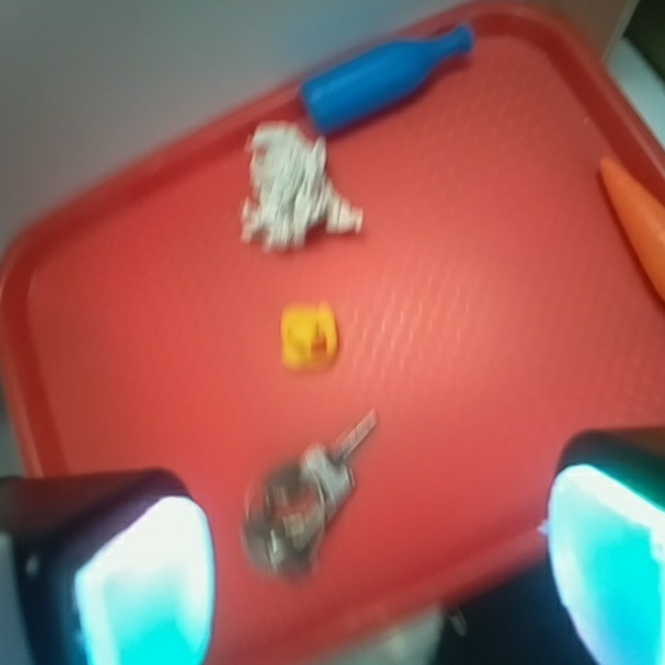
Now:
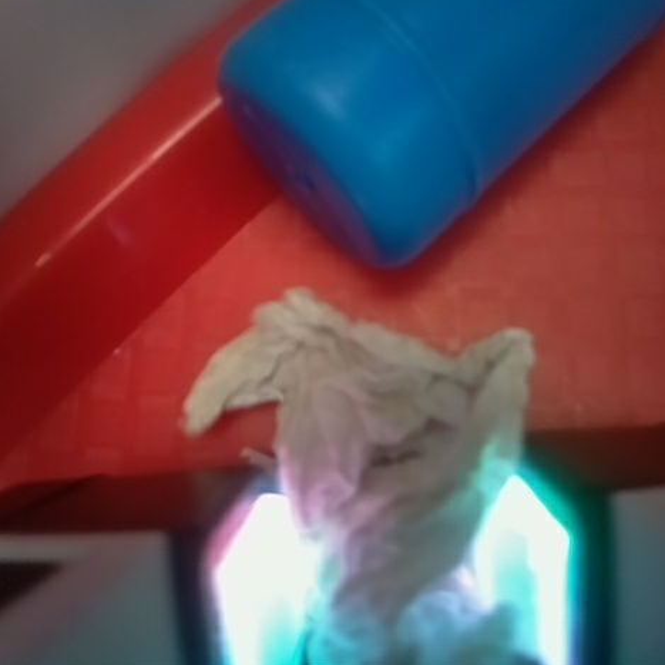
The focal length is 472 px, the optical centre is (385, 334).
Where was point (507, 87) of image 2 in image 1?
[347, 103]
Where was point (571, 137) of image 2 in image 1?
[379, 121]
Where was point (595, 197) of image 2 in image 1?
[378, 136]
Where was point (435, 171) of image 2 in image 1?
[328, 115]
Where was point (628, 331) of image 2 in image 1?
[372, 167]
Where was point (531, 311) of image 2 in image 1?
[351, 157]
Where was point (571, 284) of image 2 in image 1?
[363, 154]
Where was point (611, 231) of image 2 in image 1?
[378, 145]
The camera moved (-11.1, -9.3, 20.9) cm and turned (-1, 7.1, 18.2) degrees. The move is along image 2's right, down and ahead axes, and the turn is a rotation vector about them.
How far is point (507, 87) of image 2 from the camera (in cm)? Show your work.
Same point in image 1: (347, 103)
Lens distortion: small
Without the rotation = (347, 103) rotated by (1, -7.1, -18.2) degrees = (213, 120)
Shift in x = 213 - 507 = -294 px
Pixels from centre = 213 - 385 = -172 px
Depth = (focal length * move right - pixels from centre * move ahead) / shift = (472 * (-11.1) - (-172) * 20.9) / (-294) = (-5239.2 - (-3594.8)) / (-294) = -1644.4 / (-294) = 5.6 cm
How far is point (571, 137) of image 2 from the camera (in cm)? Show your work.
Same point in image 1: (379, 121)
Lens distortion: small
Without the rotation = (379, 121) rotated by (1, -7.1, -18.2) degrees = (251, 129)
Shift in x = 251 - 571 = -320 px
Pixels from centre = 251 - 385 = -134 px
Depth = (focal length * move right - pixels from centre * move ahead) / shift = (472 * (-11.1) - (-134) * 20.9) / (-320) = (-5239.2 - (-2800.6)) / (-320) = -2438.6 / (-320) = 7.6 cm
